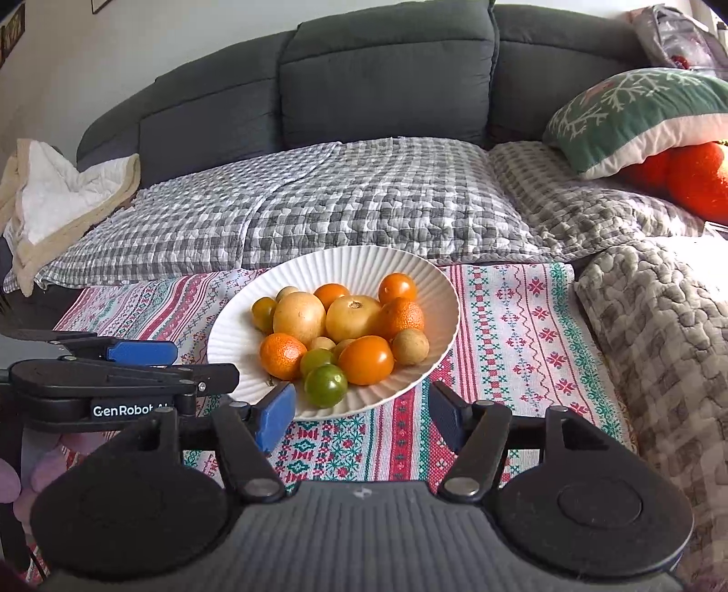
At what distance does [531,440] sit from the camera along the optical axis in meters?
0.082

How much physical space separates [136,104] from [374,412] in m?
1.420

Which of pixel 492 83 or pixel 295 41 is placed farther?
pixel 295 41

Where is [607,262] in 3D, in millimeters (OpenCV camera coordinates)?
(234, -44, 258)

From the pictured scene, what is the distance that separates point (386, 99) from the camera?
70.5 cm

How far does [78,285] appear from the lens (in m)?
0.542

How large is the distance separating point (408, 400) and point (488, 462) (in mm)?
172

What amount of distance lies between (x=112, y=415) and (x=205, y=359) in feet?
0.678

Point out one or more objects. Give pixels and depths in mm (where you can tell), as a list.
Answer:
- white ribbed plate (364,255): 347 mm
- green tomato (326,386): 202 mm
- cream blanket (59,196)
- yellow-green tomato (263,313): 289 mm

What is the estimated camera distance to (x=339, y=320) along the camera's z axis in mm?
270

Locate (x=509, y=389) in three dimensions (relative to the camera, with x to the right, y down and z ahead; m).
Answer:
(0.110, 0.059, 0.229)

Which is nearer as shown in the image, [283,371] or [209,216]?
[283,371]

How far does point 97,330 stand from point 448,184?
21.74 inches

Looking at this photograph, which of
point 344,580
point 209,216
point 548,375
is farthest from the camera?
point 209,216

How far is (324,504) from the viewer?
5.2 cm

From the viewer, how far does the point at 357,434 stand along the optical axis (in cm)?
22.4

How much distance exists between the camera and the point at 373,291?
12.83 inches

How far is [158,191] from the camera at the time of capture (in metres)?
0.853
